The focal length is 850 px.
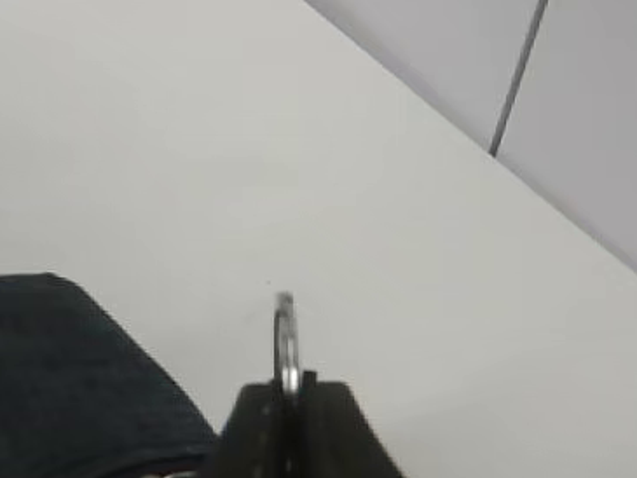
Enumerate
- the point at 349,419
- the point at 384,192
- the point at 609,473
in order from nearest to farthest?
the point at 349,419, the point at 609,473, the point at 384,192

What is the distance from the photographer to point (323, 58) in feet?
1.875

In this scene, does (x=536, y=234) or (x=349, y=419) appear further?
(x=536, y=234)

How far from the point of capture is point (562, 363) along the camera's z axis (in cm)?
40.8

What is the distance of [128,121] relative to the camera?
0.509m

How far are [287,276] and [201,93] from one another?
0.523 ft

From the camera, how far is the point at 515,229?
1.548 feet

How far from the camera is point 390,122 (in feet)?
1.737

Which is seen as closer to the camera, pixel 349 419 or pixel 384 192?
pixel 349 419

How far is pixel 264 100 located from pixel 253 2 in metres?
0.115

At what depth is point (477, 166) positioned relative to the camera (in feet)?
1.664

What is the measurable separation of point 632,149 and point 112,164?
276mm

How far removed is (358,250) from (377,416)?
10.3 cm

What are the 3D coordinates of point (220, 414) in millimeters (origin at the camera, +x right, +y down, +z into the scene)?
(-43, 77, 373)

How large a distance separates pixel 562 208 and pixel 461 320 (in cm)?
10.7

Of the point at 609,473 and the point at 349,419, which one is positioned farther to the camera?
the point at 609,473

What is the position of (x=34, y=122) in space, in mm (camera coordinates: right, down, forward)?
(-166, -68, 500)

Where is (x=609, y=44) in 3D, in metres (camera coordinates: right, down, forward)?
(0.139, -0.093, 0.417)

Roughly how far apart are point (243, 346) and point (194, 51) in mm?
245

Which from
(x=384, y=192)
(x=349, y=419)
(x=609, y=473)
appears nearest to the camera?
(x=349, y=419)

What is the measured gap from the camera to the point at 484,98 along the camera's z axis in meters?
0.505

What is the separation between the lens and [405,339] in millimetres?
412

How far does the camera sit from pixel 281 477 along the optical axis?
0.094m
